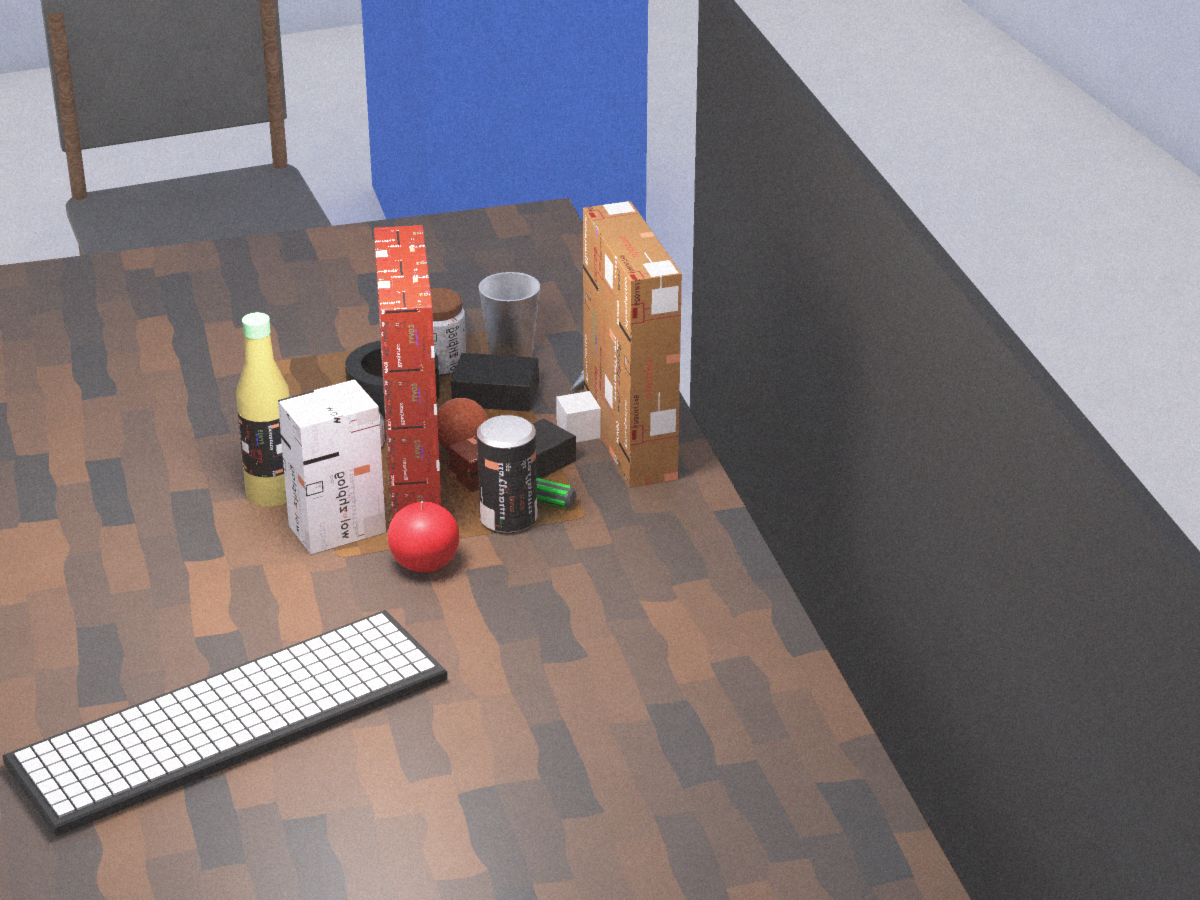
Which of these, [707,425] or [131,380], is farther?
[707,425]

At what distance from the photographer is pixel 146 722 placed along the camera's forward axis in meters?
2.35

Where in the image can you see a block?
(579,415)

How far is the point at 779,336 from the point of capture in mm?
3146

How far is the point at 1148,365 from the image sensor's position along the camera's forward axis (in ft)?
15.48

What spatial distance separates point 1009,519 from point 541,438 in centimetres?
59.5

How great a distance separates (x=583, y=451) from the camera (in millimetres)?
2811

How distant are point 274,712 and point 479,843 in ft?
0.91

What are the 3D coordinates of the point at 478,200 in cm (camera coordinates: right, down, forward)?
(-24.3, -49.8, 467.8)

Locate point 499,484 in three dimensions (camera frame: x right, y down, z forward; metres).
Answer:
(-0.113, 0.039, 2.624)

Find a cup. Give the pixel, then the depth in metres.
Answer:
(510, 312), 2.924 metres

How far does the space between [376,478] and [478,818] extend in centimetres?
50.7

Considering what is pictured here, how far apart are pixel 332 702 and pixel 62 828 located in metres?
0.30

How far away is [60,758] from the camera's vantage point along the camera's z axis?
2304 millimetres

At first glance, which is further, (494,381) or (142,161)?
(142,161)

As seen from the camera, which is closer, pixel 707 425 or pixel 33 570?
pixel 33 570

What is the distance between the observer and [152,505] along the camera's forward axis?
271.4cm

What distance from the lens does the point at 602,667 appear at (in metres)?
2.45

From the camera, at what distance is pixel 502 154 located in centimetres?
463.9
